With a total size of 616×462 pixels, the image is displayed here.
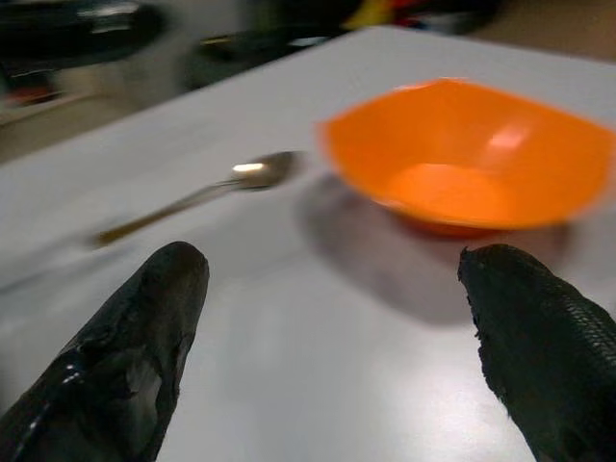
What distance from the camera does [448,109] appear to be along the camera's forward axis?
33.9 cm

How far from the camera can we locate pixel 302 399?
202 mm

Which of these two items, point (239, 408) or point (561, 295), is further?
point (239, 408)

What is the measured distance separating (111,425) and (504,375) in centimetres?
7.3

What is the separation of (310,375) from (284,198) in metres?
0.158

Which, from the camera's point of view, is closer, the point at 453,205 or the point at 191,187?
the point at 453,205

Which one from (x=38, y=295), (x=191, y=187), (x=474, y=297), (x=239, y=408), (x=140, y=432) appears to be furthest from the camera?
(x=191, y=187)

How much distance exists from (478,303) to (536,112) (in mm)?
280

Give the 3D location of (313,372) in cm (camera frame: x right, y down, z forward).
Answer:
(0.3, 7.9, 21.3)

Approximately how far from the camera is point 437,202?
1.009 ft

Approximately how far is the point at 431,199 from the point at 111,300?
0.275 m

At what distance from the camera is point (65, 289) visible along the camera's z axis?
27.5 centimetres

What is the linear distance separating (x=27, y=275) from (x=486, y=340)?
31.7 cm

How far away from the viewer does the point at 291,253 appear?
0.282 m

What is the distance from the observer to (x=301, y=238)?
0.293 m

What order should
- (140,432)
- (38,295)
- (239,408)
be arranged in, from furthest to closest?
1. (38,295)
2. (239,408)
3. (140,432)

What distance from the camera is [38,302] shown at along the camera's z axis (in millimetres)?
268

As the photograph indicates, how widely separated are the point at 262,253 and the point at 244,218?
0.045 metres

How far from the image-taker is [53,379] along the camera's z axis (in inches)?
2.30

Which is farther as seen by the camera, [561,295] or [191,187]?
[191,187]

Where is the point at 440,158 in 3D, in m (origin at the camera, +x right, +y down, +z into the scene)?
(0.114, -0.058, 0.339)

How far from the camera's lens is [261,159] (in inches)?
14.13

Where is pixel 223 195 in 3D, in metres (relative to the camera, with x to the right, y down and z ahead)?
(-0.073, -0.026, 0.342)
